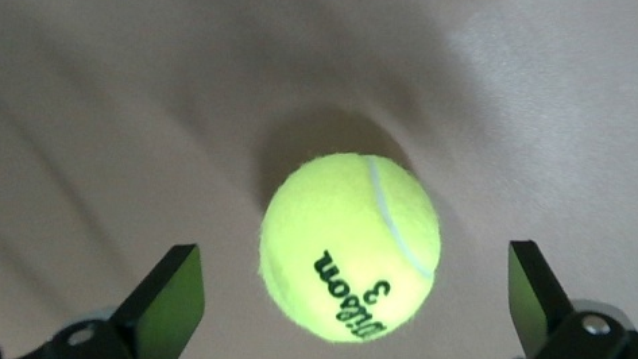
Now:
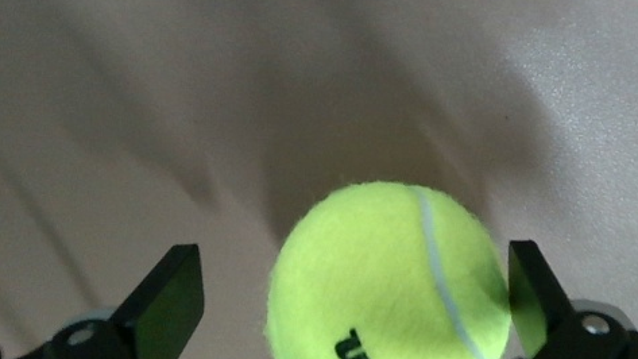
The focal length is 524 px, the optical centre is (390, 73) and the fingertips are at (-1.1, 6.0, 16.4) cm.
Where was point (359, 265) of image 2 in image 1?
[327, 208]
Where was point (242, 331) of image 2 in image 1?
[244, 301]
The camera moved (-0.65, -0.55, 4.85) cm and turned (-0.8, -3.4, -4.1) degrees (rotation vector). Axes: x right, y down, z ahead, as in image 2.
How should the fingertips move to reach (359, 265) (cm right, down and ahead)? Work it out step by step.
Match in image 1: (327, 208)
Lens distortion: small
Corrected for the turn = (327, 208) rotated by (0.8, 3.4, 4.1) degrees = (349, 196)
Parallax in y = 196 - 265 = -69 px
Pixels from centre = 196 - 73 = 123 px
Depth = (focal length * move down - pixels from centre * move ahead) / parallax = (524 * (-0.55) - 123 * 4.85) / (-69) = (-288.2 - 596.55) / (-69) = -884.75 / (-69) = 12.8 cm
Right of the camera = (x - centre x) * depth / focal length = (359 - 390) * 12.8 / 524 = -0.8 cm
Down from the camera = (y - centre y) * depth / focal length = (265 - 73) * 12.8 / 524 = 4.7 cm
Offset = (right, down, depth) - fingertips = (-0.8, 4.7, 12.8) - (-1.1, 6.0, 16.4) = (0.3, -1.3, -3.6) cm
Is that point where the fingertips would close? maybe
